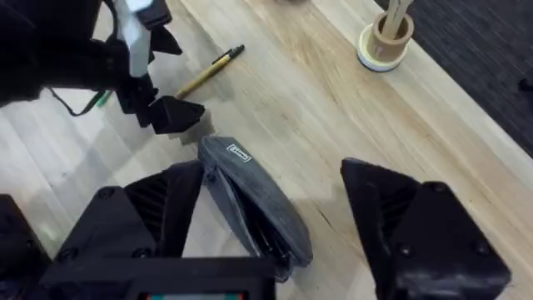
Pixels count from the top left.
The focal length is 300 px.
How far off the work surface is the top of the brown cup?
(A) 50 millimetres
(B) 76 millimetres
B

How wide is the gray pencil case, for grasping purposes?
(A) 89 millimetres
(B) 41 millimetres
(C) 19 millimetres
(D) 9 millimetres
A

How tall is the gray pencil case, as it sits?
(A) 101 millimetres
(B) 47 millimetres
A

